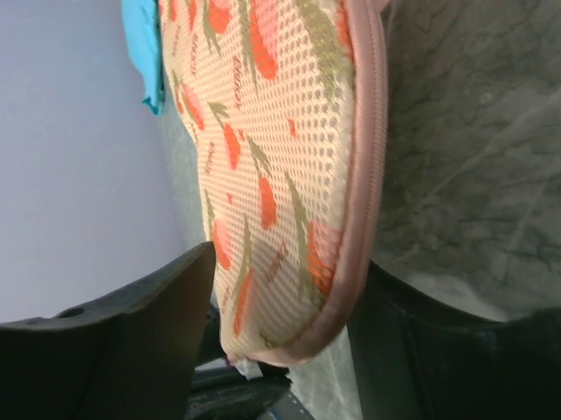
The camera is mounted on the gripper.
Query: Where along the depth axis is the spot at pixel [121, 395], counting from the camera? (in centimetres)
Result: 6.6cm
Query: How far is the spot at pixel [397, 291] from where the picture was taken? (in centimetres)
Result: 9.1cm
Query: closer one? the spot at pixel [472, 245] / the spot at pixel [95, 171]
Result: the spot at pixel [472, 245]
